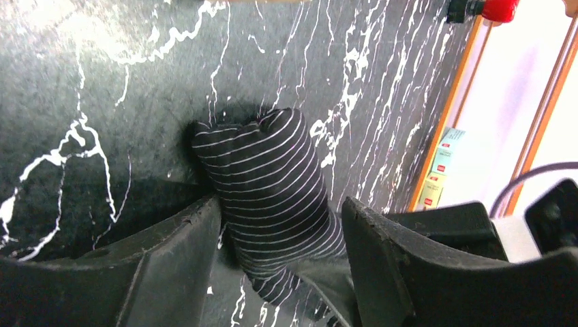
Prompt: Give the 3D distance separating the spot at pixel (436,251) and the striped underwear @ (269,184).
Response: roughly 0.069 meters

Prompt: Which of the spot at pixel (461,47) and the striped underwear @ (269,184) is at the front, depth-wise?
Response: the striped underwear @ (269,184)

Prompt: So which is further, the spot at pixel (264,179) or the spot at pixel (436,251)?
Response: the spot at pixel (264,179)

Prompt: Report the point-to-point distance between the spot at pixel (401,219) and the spot at pixel (54,216).
Response: roughly 0.182 meters

